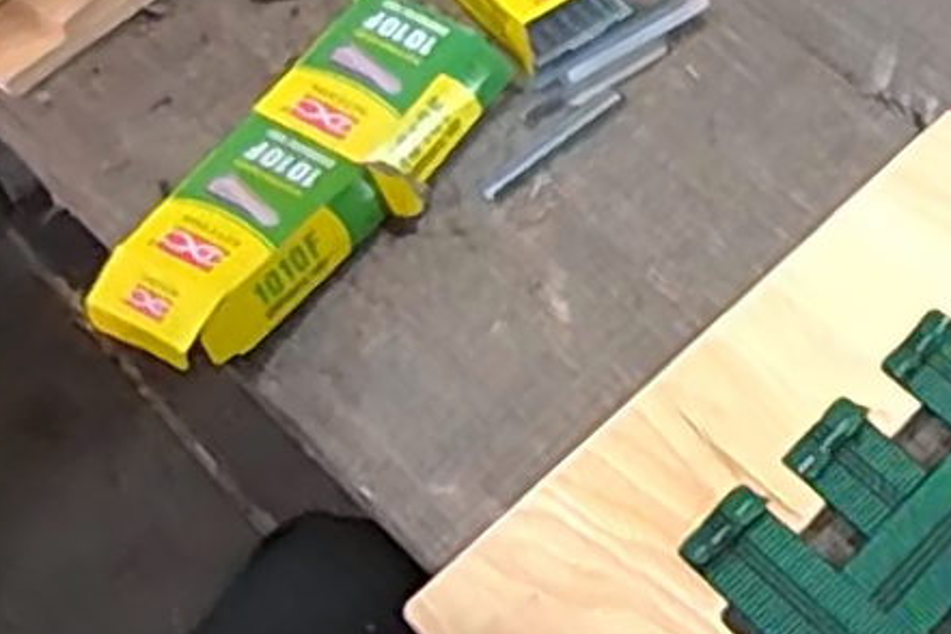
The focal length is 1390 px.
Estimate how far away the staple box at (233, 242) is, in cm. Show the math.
Endpoints: (132, 347), (332, 154)
True span ≈ 14.3 cm
Apparent span = √((332 − 132)² + (347 − 154)²) = 278 px
Depth = focal length × true span / apparent span = 1390 × 14.3 / 278 = 71.5 cm
